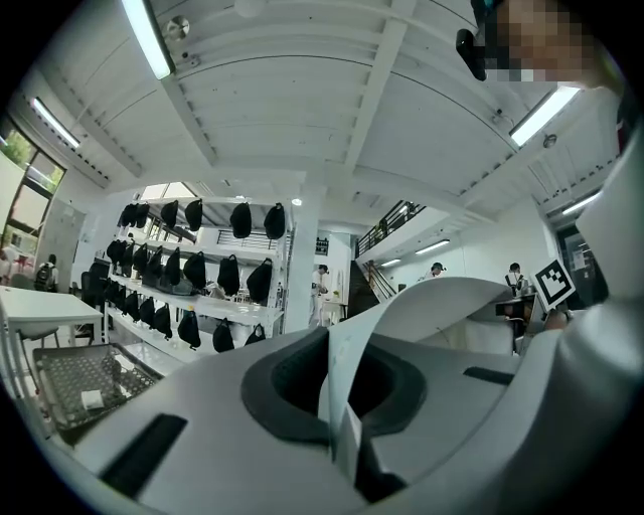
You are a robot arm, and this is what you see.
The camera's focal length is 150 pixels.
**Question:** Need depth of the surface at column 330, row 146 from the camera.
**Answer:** 158 centimeters

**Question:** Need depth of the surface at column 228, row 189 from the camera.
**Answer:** 494 centimeters

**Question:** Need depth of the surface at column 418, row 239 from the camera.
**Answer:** 361 centimeters

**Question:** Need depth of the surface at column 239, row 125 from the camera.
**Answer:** 126 centimeters

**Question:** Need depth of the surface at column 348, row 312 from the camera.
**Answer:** 308 centimeters

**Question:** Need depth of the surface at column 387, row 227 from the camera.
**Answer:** 493 centimeters

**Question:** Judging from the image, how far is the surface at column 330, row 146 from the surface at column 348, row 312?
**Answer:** 296 centimeters

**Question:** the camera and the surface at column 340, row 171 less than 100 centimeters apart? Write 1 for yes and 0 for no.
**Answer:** 0

